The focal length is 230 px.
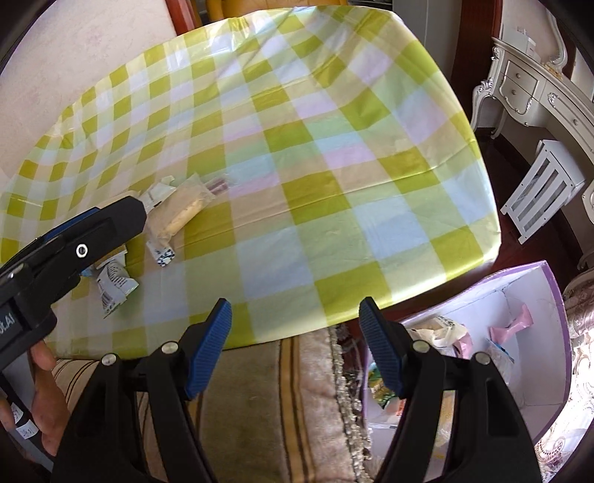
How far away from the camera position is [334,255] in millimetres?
191

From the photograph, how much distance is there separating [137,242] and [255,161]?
0.174 meters

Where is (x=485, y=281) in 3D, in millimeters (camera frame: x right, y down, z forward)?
(209, 41, 187)

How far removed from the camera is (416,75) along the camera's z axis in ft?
0.636

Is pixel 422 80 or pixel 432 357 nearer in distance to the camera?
pixel 432 357

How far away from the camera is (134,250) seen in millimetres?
223

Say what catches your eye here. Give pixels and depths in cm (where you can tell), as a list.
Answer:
- purple box (527, 287)
- cake slice (182, 211): 20.2 cm

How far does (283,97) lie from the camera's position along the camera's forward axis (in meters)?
0.313

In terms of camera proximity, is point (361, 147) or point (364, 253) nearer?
point (364, 253)

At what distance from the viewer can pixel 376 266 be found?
182 mm

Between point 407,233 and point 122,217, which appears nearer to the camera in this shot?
point 122,217

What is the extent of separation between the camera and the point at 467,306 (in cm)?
27.0

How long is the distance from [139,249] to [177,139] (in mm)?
207

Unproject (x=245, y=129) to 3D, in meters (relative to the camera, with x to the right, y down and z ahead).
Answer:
(-0.073, -0.166, 0.295)

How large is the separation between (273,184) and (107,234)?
18.3 cm

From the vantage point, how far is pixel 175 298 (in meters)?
0.189

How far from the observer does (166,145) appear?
0.317 m

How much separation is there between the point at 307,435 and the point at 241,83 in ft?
1.665
